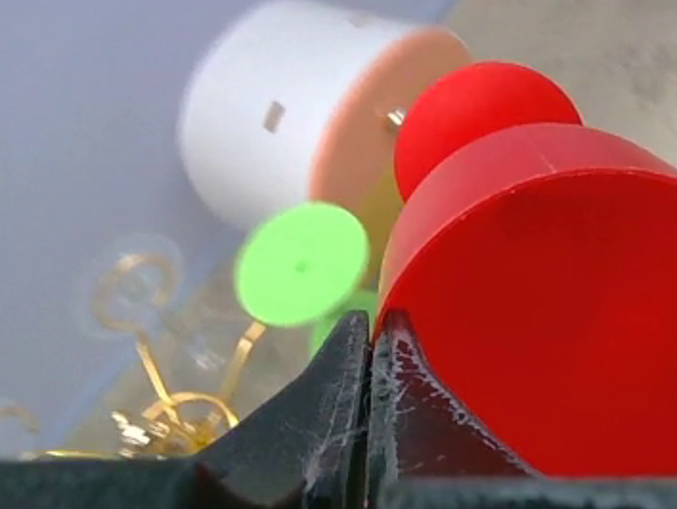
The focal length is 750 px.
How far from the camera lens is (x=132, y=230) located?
2.531 ft

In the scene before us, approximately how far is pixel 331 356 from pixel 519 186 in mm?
43

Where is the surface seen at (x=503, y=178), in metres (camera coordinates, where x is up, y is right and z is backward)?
(0.014, 0.030, -0.133)

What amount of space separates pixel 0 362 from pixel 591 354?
2.201 ft

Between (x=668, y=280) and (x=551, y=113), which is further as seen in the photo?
(x=551, y=113)

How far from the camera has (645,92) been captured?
765 mm

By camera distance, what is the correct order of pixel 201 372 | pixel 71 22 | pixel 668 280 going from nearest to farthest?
1. pixel 668 280
2. pixel 201 372
3. pixel 71 22

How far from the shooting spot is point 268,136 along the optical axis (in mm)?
578

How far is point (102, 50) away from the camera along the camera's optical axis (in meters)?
0.672

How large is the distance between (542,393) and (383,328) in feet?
0.201

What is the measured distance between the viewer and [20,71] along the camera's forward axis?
0.628 metres

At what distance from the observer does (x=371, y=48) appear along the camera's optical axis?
0.567m

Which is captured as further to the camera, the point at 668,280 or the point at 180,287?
the point at 180,287

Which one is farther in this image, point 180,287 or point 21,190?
point 180,287

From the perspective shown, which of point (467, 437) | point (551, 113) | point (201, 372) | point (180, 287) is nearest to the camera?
point (467, 437)

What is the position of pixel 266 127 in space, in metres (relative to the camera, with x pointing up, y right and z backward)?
(0.099, -0.055, -0.581)

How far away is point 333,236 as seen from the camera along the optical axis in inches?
15.98

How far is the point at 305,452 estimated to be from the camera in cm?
8.1

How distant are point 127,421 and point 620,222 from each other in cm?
26.9

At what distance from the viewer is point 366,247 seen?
39.3 cm

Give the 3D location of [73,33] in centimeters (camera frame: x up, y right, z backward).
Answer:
(18.9, -22.5, -64.7)

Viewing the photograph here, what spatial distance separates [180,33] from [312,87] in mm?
218

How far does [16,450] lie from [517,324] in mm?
720
